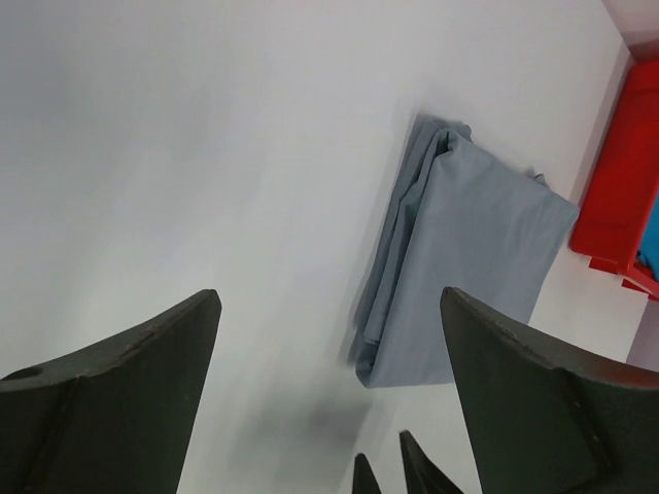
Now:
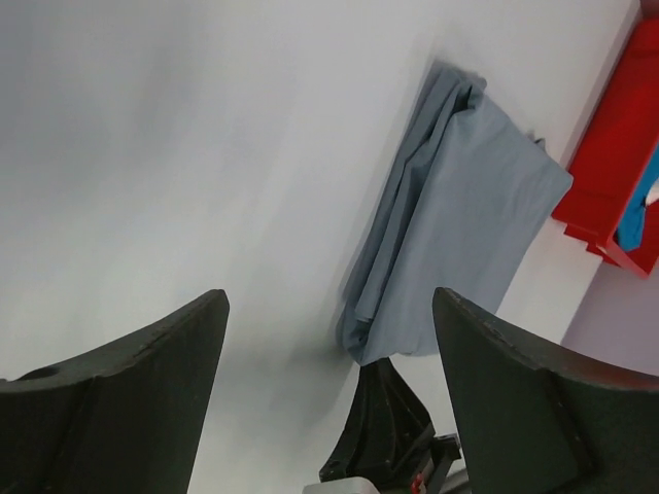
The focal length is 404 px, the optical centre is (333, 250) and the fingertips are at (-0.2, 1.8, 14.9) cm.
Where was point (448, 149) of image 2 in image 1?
[434, 187]
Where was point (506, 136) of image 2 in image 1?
[494, 173]
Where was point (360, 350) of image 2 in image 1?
[369, 373]
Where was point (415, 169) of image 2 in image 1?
[408, 205]
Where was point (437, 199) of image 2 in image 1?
[429, 229]
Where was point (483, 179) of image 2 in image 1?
[478, 212]
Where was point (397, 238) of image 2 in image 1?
[397, 265]
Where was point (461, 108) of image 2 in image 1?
[442, 151]
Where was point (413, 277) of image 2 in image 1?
[415, 302]
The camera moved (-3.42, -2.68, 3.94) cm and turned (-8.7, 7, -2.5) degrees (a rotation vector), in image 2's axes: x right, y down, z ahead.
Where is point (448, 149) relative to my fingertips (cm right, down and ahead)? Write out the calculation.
Match in image 1: (434, 187)
Lens distortion: small
Corrected for the turn = (434, 187) rotated by (8.7, -7, 2.5) degrees = (389, 128)
Disparity in x = 389 - 448 = -59 px
Pixels from centre = 389 - 333 = 56 px
Depth = (focal length * move right - pixels from centre * move ahead) / disparity = (404 * (-3.42) - 56 * 3.94) / (-59) = (-1381.68 - 220.64) / (-59) = -1602.32 / (-59) = 27.2 cm
Right of the camera = (x - centre x) * depth / focal length = (448 - 333) * 27.2 / 404 = 7.7 cm
Down from the camera = (y - centre y) * depth / focal length = (149 - 250) * 27.2 / 404 = -6.8 cm
Offset = (right, down, depth) - fingertips = (7.7, -6.8, 27.2) - (-0.2, 1.8, 14.9) = (7.9, -8.6, 12.3) cm
Between the fingers? no
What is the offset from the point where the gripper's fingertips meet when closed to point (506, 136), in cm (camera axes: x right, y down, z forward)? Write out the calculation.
Match in image 1: (494, 173)
Lens distortion: small
Corrected for the turn = (494, 173) rotated by (8.7, -7, 2.5) degrees = (449, 118)
Disparity in x = 449 - 506 = -57 px
Pixels from centre = 449 - 333 = 116 px
Depth = (focal length * move right - pixels from centre * move ahead) / disparity = (404 * (-3.42) - 116 * 3.94) / (-57) = (-1381.68 - 457.04) / (-57) = -1838.72 / (-57) = 32.3 cm
Right of the camera: about 14.0 cm
Down from the camera: about -9.2 cm
Offset = (right, down, depth) - fingertips = (14.0, -9.2, 32.3) - (-0.2, 1.8, 14.9) = (14.2, -11.0, 17.4) cm
Between the fingers? no
